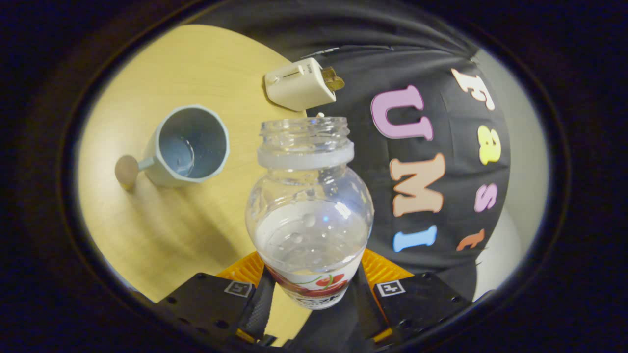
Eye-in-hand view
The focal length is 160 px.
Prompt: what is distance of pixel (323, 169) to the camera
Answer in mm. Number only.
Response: 67

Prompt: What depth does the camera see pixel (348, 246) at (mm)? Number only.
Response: 70

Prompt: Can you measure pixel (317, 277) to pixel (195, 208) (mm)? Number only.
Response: 190

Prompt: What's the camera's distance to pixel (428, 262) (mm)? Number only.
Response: 746

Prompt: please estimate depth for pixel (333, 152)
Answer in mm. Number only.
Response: 65

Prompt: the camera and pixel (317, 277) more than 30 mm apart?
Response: Yes

